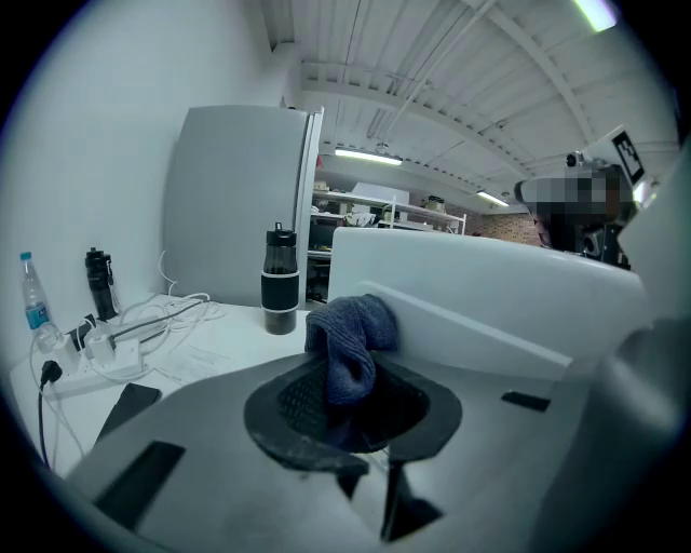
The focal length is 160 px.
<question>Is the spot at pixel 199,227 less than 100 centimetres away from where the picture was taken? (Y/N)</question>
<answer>Y.</answer>
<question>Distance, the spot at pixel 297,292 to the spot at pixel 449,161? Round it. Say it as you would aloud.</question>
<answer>Three hundred ninety-seven centimetres.</answer>
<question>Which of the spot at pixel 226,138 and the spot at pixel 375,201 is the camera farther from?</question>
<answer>The spot at pixel 375,201.</answer>
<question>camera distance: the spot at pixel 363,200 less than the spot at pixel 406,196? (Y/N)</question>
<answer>Y.</answer>
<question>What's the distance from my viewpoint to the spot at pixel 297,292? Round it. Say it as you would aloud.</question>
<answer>Forty centimetres.</answer>
